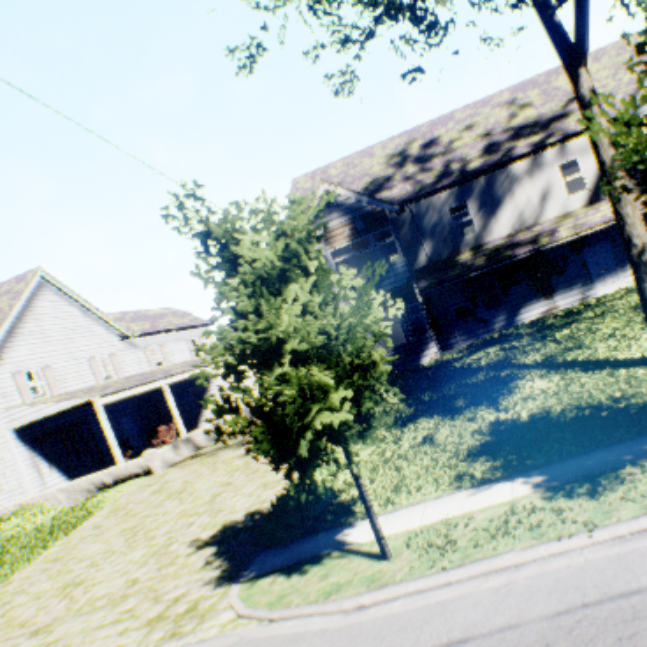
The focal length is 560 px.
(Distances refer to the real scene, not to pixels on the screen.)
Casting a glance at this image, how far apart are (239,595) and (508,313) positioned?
58.5 ft

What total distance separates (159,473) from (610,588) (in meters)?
21.9

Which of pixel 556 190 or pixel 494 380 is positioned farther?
pixel 556 190

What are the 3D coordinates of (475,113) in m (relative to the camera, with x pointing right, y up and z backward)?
(7.81, 10.59, -27.82)

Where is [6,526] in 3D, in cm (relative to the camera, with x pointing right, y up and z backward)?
(-1356, -897, -2715)

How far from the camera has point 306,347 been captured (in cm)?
810

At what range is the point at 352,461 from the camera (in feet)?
28.8

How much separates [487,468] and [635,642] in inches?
253

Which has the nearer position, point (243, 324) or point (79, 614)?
point (243, 324)

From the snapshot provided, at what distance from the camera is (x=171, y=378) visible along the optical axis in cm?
3177

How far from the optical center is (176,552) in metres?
14.5

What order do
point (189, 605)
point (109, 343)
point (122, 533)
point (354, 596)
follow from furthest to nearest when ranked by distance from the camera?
point (109, 343) > point (122, 533) > point (189, 605) > point (354, 596)

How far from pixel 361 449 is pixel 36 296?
23.8m

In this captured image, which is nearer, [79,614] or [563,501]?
[563,501]

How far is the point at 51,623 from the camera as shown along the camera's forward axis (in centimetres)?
1346

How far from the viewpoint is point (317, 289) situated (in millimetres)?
8761

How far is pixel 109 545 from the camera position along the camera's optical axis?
17.6 metres

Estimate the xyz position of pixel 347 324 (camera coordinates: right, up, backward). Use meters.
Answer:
(0.42, -0.02, -8.69)

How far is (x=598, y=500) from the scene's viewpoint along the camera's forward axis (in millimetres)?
7710

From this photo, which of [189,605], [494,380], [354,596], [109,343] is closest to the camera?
[354,596]

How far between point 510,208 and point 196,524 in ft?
57.5

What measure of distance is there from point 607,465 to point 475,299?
1611 centimetres

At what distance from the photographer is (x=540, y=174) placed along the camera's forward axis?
23.3m
